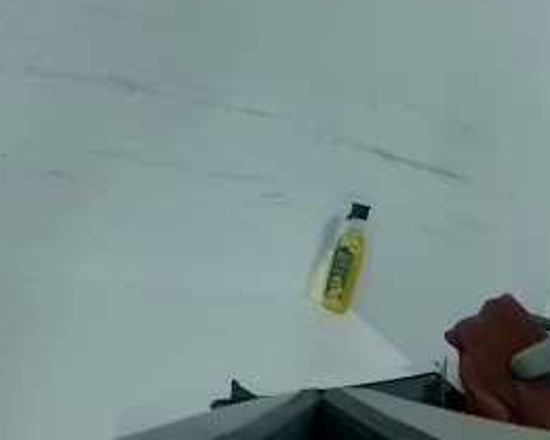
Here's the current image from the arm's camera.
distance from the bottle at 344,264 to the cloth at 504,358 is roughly 354 mm
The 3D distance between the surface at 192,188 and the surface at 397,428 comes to 489 mm.
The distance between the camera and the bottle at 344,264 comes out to 566 mm.
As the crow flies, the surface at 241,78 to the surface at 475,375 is 513 mm.
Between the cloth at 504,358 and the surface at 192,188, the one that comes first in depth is the cloth at 504,358.
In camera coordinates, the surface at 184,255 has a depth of 537 mm.
